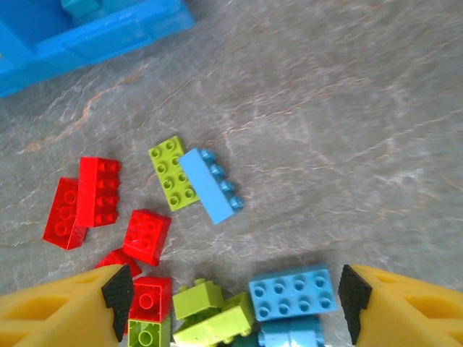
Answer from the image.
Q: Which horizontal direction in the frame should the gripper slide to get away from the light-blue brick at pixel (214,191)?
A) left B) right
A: B
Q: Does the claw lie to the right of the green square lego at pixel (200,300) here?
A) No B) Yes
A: B
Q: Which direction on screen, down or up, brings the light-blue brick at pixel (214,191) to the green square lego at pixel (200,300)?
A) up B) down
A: B
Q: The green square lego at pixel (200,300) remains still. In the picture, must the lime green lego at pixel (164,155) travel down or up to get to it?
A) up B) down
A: B
